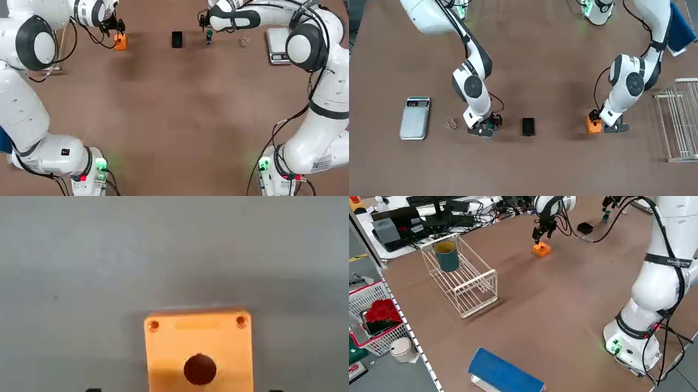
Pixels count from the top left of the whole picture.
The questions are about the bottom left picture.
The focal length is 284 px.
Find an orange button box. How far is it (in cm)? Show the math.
Pixel: (199, 365)
Edges: (147, 369), (252, 365)
Apparent span = √((252 - 147)² + (369 - 365)²) = 105 px
Actual span ≈ 7.1 cm
Depth = focal length × actual span / apparent span = 284 × 7.1 / 105 = 19.2 cm
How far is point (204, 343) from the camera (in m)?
0.190
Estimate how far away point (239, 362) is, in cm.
19.2
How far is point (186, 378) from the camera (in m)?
0.193
